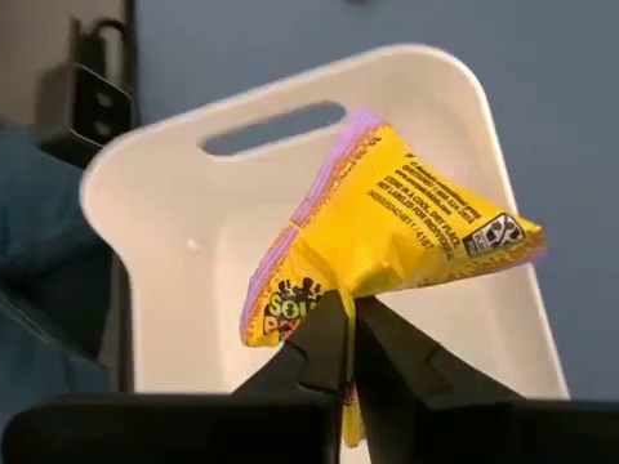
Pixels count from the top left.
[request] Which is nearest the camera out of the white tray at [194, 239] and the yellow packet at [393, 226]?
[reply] The yellow packet is closer.
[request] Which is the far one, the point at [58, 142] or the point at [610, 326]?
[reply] The point at [58, 142] is more distant.
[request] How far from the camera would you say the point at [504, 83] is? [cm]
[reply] 18.8 centimeters.
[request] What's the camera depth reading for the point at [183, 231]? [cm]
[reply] About 19.4 centimeters from the camera.
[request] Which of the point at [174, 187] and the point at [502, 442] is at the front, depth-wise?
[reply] Should be the point at [502, 442].
